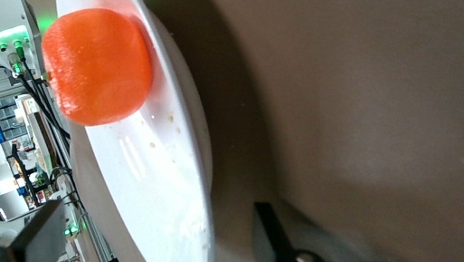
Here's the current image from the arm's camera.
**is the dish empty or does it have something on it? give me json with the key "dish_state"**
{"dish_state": "has something on it"}

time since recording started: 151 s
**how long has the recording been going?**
151 seconds

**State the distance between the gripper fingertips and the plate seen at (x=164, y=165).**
around 0.068 meters

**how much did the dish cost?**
can't tell the price from a photo.

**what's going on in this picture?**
a rounded, shiny orange-red thing sits on a white dish over a brown surface, with a cluttered room and some green lights off to the left.

